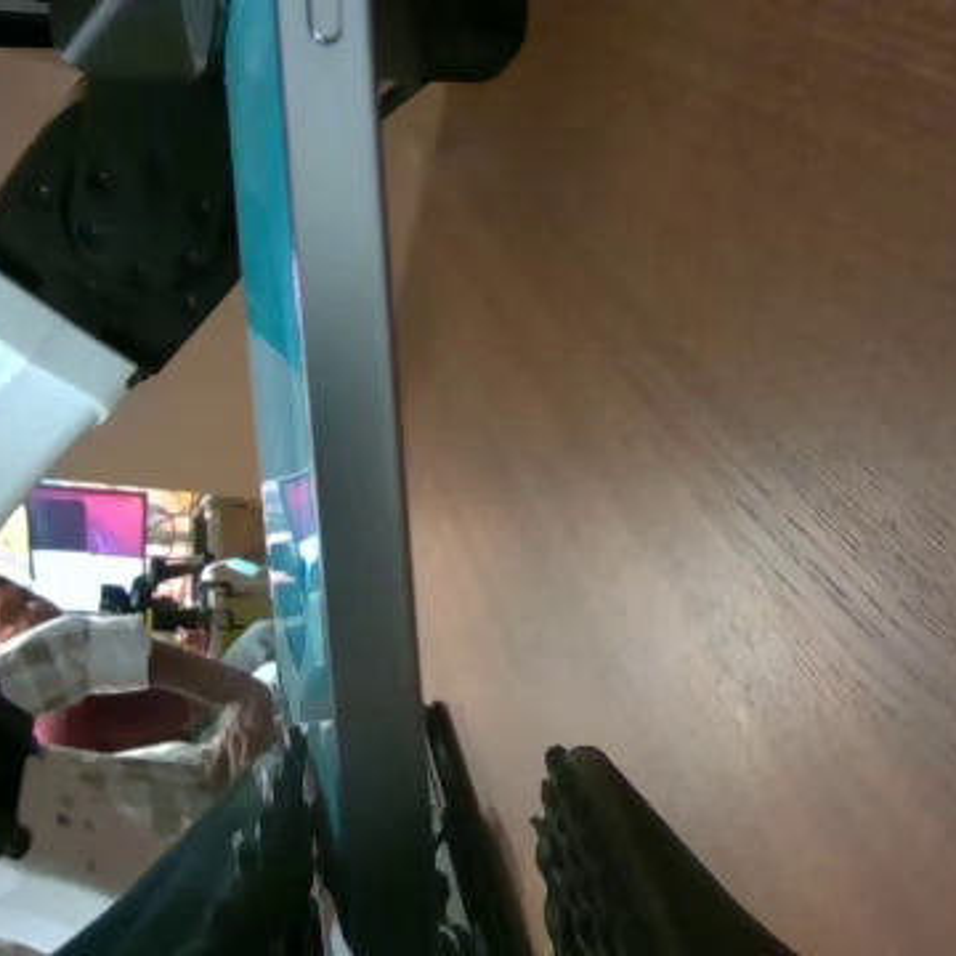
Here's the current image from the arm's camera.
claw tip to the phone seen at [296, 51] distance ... 7.4 centimeters
